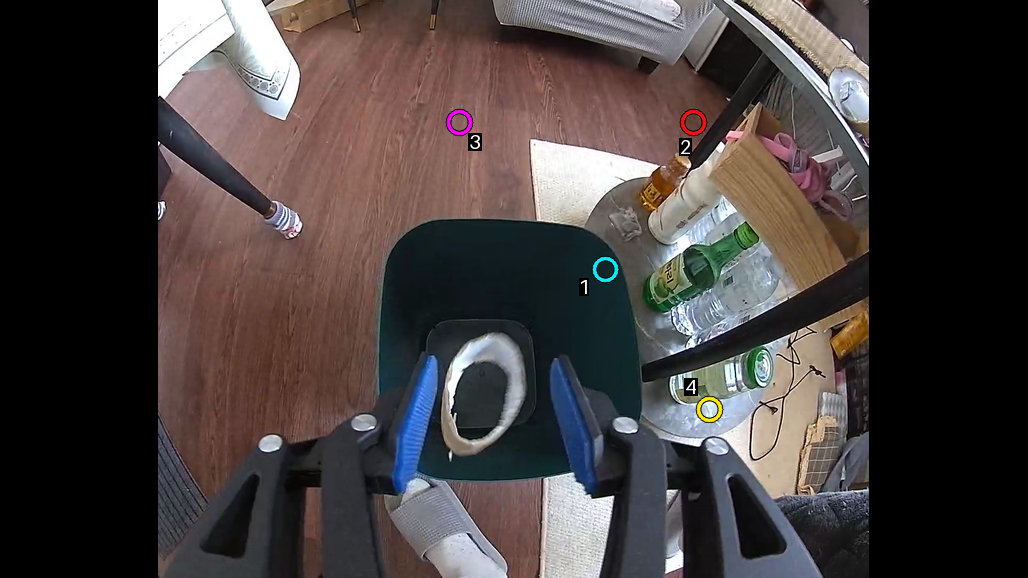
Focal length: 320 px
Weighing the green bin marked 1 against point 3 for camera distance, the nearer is the green bin marked 1.
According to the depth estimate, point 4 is forty-three centimetres from the camera.
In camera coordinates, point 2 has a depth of ninety-five centimetres.
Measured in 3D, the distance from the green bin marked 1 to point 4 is thirty-three centimetres.
